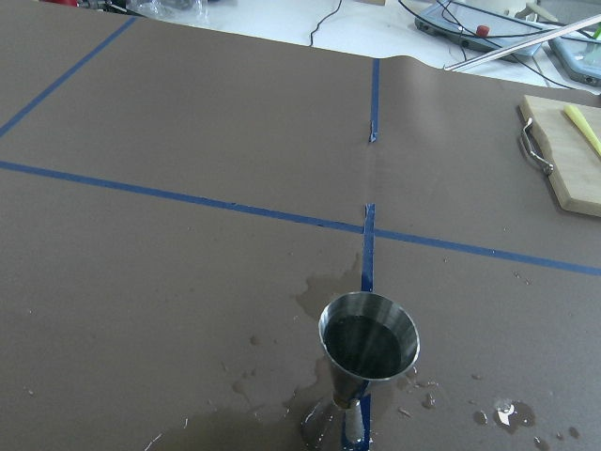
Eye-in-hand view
I need to know which of the surface at x=482, y=56 and the surface at x=304, y=344 is farther from the camera.
=> the surface at x=482, y=56
Please estimate how far the surface at x=304, y=344 lies from the surface at x=276, y=69.
=> 45.2 centimeters
Distance of the surface at x=448, y=135 from the lens?
=> 56.3 centimeters
